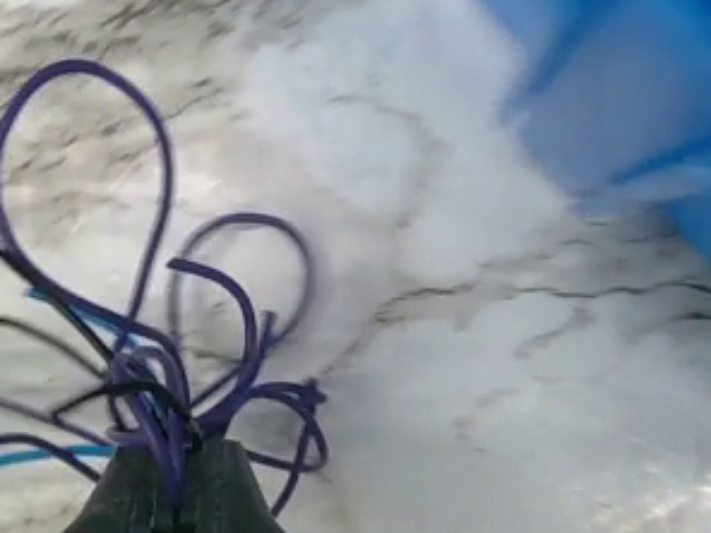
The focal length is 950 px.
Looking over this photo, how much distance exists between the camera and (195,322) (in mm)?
190

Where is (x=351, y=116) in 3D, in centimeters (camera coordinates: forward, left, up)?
(18.7, 0.1, 2.9)

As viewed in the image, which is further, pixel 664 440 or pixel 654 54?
pixel 664 440

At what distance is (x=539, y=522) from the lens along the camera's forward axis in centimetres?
18.5

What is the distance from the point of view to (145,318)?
191mm

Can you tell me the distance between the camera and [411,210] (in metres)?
0.187

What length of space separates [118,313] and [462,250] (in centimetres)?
7.0

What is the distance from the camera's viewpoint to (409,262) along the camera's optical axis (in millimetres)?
187

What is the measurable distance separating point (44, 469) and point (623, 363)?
11.9 cm

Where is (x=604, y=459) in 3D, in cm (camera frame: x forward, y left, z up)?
(18.4, -4.7, -3.7)

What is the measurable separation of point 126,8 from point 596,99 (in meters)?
0.111

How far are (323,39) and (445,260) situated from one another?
0.049 meters

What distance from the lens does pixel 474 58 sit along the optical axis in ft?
0.608

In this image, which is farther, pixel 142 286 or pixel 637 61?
pixel 142 286

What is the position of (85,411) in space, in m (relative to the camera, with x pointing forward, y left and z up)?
(0.192, 0.057, -0.031)

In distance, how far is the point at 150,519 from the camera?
102 mm

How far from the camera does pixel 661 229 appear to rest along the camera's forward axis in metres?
0.183

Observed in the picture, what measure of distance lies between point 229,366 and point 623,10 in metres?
0.125

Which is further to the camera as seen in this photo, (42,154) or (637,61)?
(42,154)

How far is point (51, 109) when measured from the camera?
0.192 m

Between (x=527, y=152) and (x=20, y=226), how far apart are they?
0.103 metres
